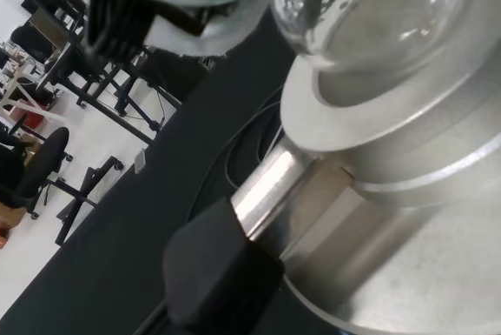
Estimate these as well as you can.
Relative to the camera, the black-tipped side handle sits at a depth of 13.6 centimeters.
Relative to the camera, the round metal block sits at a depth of 11.9 centimeters.
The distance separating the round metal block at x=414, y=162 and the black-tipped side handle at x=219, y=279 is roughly 5.6 centimeters.
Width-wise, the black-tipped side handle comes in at 3.0 centimeters.
